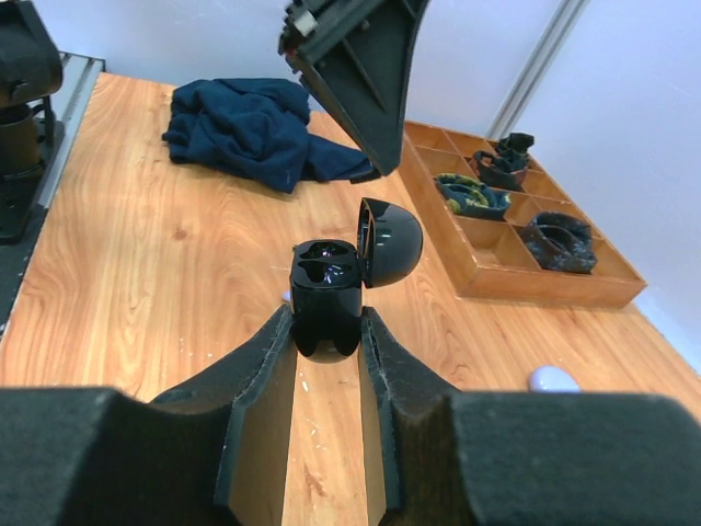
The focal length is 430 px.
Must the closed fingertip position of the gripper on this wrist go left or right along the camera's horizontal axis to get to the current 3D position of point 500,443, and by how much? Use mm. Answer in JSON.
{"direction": "right", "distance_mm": 18}

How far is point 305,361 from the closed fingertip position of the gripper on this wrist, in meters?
0.220

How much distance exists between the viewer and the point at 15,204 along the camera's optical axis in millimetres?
372

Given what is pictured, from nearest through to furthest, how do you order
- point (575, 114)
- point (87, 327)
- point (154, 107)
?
1. point (87, 327)
2. point (154, 107)
3. point (575, 114)

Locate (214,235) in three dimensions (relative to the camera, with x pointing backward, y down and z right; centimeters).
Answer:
(-43.4, -2.6, -13.6)

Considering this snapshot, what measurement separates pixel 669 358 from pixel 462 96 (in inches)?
21.89

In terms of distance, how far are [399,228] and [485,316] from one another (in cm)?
38.5

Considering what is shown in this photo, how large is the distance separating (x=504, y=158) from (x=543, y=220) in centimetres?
16.8

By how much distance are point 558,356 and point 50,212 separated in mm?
530

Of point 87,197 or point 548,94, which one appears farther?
point 548,94

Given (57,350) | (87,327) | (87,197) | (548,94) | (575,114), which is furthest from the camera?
(548,94)

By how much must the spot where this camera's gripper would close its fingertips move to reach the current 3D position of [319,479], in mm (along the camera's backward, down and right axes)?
(-141, 131, -13)

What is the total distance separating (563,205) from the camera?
651 mm

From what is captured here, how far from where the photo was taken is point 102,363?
303mm

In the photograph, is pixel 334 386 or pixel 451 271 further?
pixel 451 271

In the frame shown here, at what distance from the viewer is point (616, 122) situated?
657mm

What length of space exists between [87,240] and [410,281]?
0.322 m

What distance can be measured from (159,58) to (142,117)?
15.0 centimetres

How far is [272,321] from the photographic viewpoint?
12.8 centimetres

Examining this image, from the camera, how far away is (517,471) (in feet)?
0.100

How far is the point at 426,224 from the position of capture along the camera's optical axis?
0.563 meters

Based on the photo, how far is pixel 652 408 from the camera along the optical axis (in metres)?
0.034

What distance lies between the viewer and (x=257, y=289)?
0.399 meters

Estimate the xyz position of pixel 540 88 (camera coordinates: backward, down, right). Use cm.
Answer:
(-80.1, -32.6, 36.6)

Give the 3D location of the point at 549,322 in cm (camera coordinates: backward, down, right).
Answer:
(-49.9, 7.4, 23.8)

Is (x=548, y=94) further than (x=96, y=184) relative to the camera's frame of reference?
Yes

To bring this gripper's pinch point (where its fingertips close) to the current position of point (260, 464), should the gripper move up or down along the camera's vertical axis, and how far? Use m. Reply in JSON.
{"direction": "down", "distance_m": 0.020}
